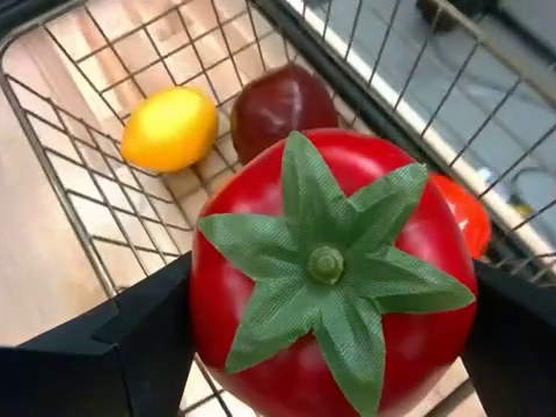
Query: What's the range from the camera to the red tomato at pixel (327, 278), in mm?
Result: Somewhere near 74 mm.
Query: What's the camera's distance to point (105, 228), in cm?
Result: I'd estimate 30.2 cm.
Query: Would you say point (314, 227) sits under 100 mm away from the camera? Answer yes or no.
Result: Yes
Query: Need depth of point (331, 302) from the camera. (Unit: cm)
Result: Roughly 7.4 cm from the viewpoint.
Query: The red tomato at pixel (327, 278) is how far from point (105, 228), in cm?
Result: It's about 26.9 cm.
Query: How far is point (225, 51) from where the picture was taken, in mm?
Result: 358 mm or so.
